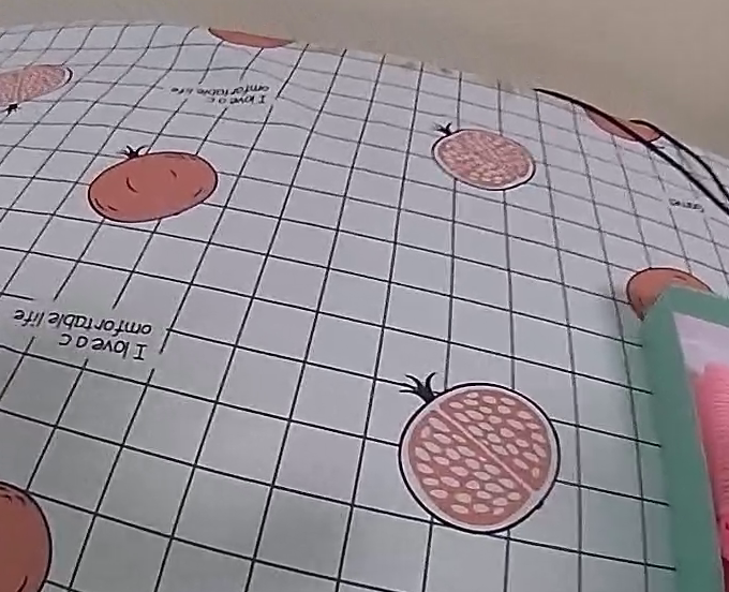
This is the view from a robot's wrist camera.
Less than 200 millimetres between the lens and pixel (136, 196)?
No.
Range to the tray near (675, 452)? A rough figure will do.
24 centimetres.
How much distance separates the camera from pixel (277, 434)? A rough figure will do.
23 centimetres.
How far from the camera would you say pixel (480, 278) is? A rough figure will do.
31 centimetres.
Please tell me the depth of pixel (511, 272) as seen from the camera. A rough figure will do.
32 centimetres.
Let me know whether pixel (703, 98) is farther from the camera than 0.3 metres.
Yes.
